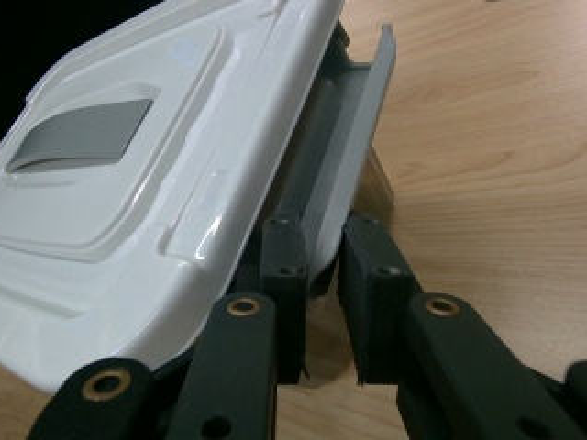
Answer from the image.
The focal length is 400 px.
From the camera, pixel (413, 213) is more distant than pixel (446, 305) by 0.149 metres.
Relative to the camera, pixel (343, 407) sits at a depth of 0.185 metres.
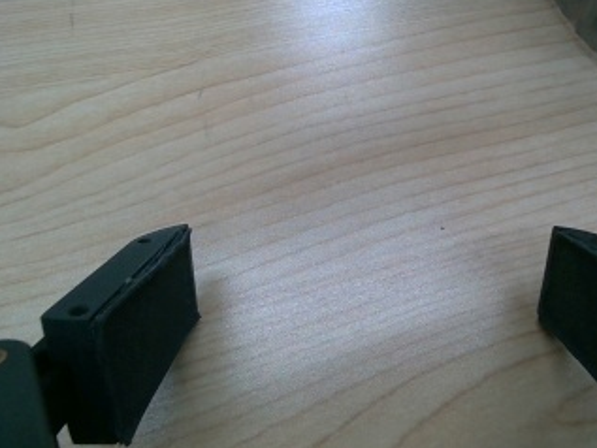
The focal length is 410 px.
From the camera, pixel (477, 104) is more distant than pixel (196, 273) by 0.020 metres.
Relative to the camera, pixel (336, 219) sits at a depth of 0.111 metres.
